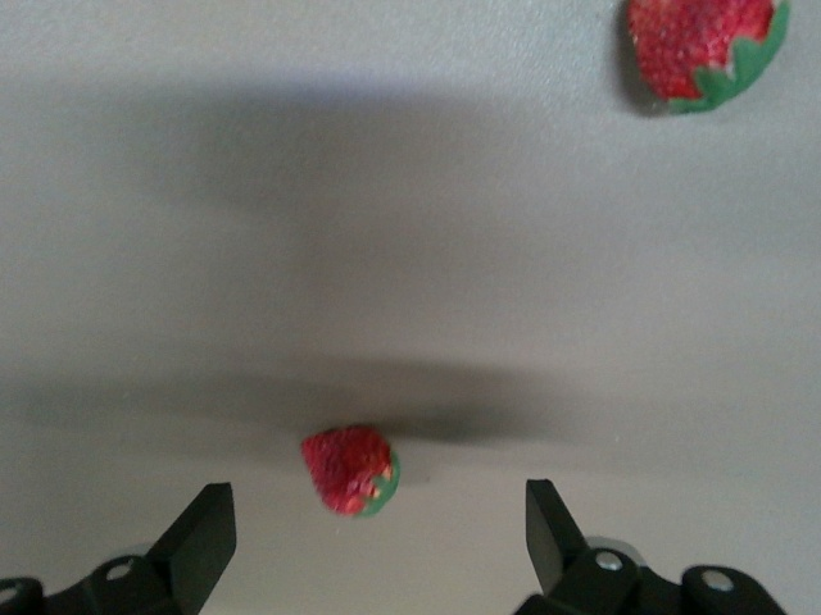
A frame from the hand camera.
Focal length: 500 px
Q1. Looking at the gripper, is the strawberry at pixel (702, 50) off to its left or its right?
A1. right

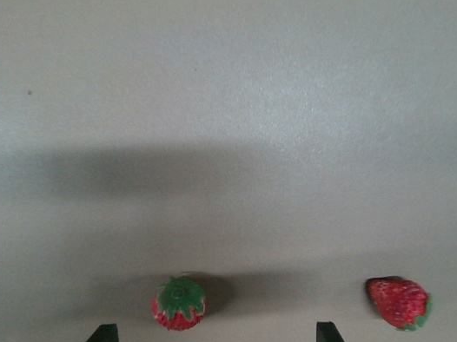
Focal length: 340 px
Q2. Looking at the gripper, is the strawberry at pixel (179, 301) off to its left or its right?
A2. left

